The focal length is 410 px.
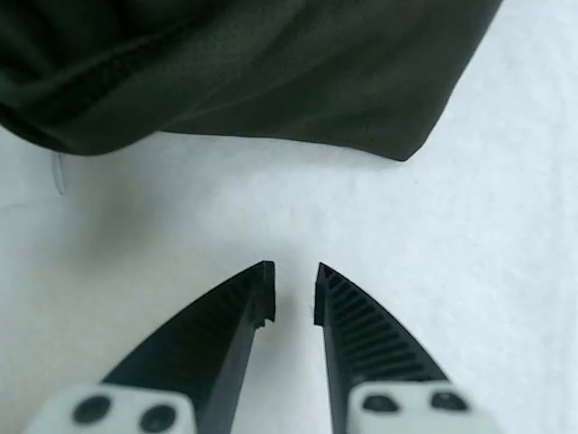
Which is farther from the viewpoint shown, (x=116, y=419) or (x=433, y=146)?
(x=433, y=146)

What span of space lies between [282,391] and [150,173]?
3.25 inches

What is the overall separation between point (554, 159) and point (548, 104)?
0.019 meters

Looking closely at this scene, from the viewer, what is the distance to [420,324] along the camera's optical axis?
0.423 feet

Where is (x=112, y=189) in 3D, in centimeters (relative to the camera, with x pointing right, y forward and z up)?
(-6.1, 13.5, 0.9)

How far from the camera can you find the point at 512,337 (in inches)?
5.04

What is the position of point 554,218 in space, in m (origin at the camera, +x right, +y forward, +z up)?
(0.083, 0.132, 0.000)

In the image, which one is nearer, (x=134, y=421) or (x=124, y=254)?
(x=134, y=421)

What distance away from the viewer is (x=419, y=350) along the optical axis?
3.54 inches

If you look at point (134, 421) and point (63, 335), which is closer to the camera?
point (134, 421)

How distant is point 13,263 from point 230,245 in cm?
7.1

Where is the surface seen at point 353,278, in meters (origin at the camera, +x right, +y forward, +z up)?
(0.018, 0.131, -0.019)

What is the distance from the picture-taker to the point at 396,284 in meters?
0.130

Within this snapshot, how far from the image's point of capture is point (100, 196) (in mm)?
135

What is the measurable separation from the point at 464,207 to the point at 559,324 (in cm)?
4.6

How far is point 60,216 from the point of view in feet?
0.441

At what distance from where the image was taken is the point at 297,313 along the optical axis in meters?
0.130

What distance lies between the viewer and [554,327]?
12.8 cm

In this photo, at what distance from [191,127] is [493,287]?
0.109 meters

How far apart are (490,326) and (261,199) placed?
0.083 m

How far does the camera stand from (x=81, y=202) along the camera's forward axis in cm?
13.5
